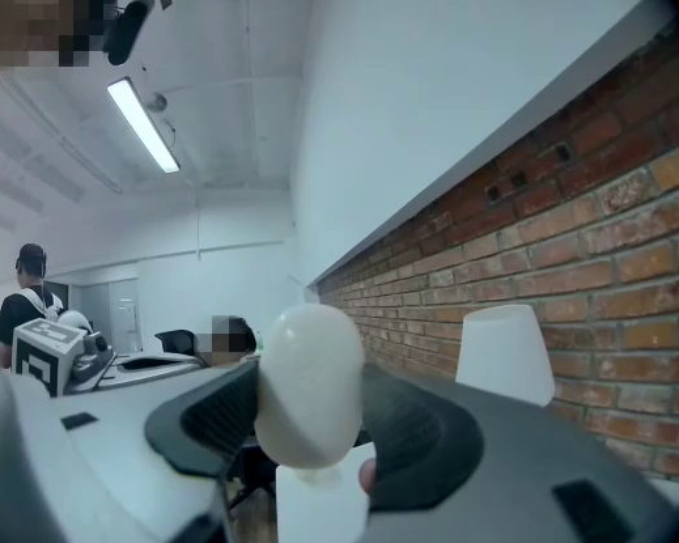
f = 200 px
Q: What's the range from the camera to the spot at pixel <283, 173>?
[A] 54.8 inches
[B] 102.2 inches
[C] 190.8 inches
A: B
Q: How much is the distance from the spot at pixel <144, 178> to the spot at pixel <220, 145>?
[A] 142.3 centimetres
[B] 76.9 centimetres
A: A
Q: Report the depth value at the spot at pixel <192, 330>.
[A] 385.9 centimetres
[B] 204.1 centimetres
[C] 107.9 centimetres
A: B
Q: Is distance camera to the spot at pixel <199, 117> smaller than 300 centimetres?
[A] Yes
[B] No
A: A
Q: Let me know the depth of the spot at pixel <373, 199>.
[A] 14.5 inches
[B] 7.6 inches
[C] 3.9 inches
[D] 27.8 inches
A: D
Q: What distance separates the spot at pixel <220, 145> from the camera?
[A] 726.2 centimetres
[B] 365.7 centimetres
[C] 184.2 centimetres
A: C
